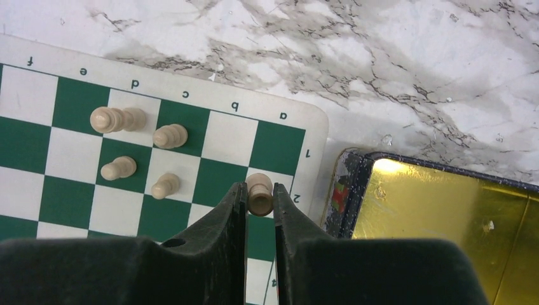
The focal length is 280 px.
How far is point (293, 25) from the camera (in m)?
0.21
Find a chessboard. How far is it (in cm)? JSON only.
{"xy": [259, 131], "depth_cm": 21.3}
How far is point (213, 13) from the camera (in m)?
0.20
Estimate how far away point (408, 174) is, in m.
0.22
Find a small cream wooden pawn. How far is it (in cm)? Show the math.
Pixel: (111, 120)
Edges: (117, 108), (117, 131)
Size in the image = 131 - 108 = 23 px
Physical size ≈ 1.4 cm
Distance = focal length × physical size / size in the image = 280 × 1.4 / 23 = 17.0 cm
